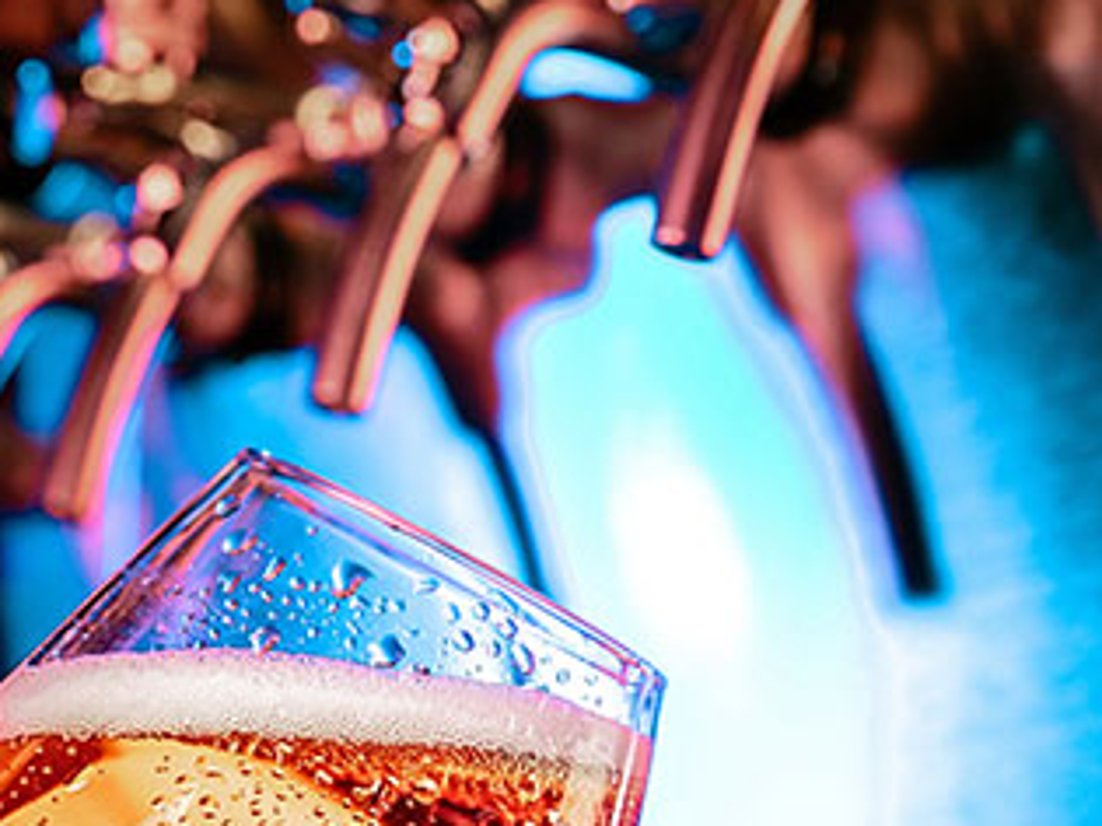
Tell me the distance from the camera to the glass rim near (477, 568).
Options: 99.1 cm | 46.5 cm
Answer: 46.5 cm
